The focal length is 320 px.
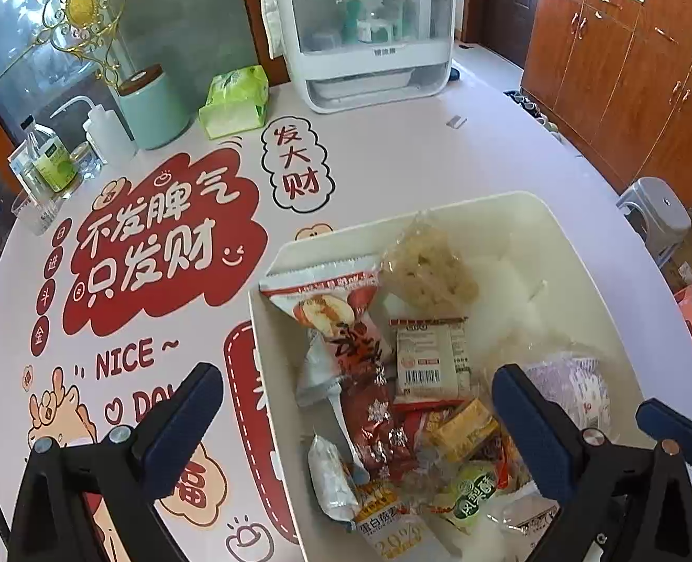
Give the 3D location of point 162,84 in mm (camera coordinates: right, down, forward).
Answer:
(-307, -323, 397)

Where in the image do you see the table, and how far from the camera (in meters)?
(408, 151), 0.396 meters

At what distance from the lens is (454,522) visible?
0.581 ft

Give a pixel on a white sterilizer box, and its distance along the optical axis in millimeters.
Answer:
(361,20), 340 millimeters

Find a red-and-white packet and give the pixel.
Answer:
(340,319)

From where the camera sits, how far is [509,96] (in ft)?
5.315

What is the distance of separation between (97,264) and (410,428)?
440mm

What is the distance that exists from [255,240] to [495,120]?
0.406 m

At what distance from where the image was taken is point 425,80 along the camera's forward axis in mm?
443

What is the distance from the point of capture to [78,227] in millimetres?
401

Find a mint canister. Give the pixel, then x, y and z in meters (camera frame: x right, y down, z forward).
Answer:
(152, 109), at (-0.326, -0.283, 0.410)

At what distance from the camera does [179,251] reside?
1.138 ft

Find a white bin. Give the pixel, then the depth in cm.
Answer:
[555, 235], 22.1 cm

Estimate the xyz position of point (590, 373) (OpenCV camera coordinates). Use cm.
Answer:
(16.7, 6.5, 16.8)

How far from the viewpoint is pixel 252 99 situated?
0.412 meters

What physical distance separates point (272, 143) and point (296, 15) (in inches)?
7.52

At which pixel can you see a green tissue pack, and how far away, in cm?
(235, 99), 40.8 cm

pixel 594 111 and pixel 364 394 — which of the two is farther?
pixel 594 111

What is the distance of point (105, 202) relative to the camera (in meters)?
0.419

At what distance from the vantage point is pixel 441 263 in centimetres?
23.0

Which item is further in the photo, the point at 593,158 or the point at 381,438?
the point at 593,158

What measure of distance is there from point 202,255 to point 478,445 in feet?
1.074

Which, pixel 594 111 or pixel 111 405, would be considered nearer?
pixel 111 405
